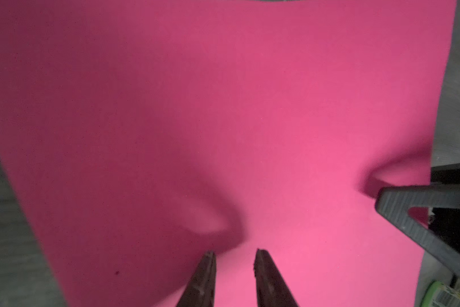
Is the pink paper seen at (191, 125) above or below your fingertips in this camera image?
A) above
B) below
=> A
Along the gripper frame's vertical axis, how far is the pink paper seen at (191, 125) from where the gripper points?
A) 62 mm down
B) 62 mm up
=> B
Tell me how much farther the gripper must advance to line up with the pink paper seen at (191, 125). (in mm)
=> 14 mm.
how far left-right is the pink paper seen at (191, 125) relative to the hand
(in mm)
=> 17 mm to the left.
